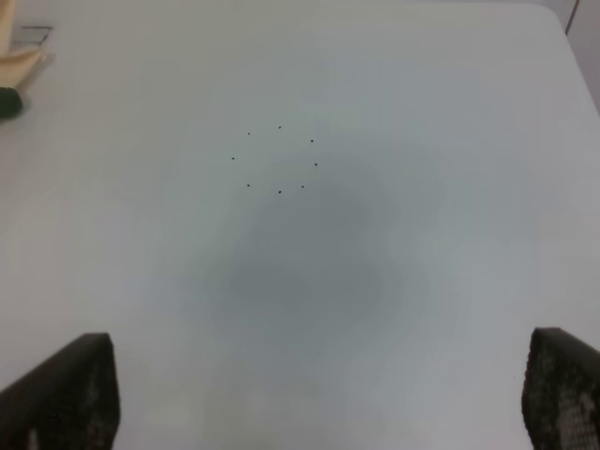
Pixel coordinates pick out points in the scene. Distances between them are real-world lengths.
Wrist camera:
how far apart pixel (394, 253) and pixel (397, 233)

0.020 meters

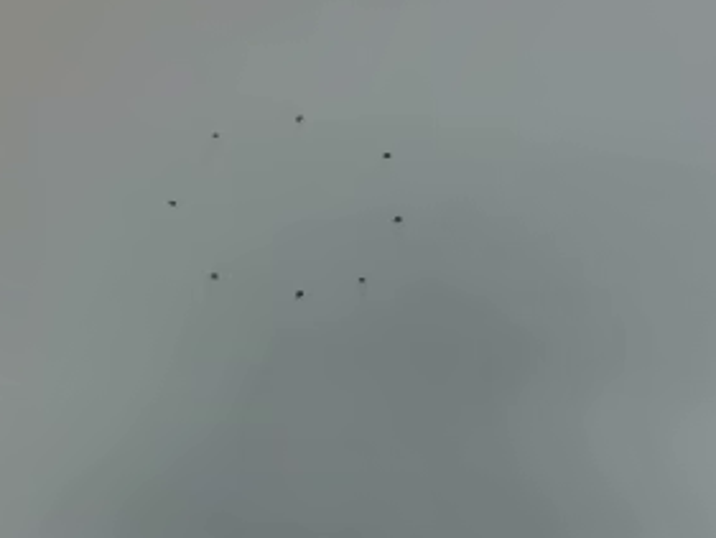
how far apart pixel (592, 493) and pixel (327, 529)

0.073 meters

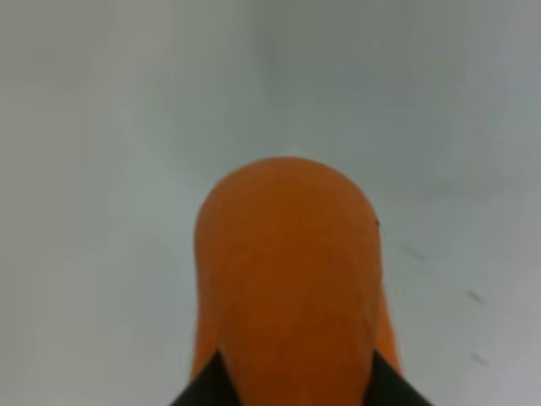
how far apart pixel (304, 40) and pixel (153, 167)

0.081 meters

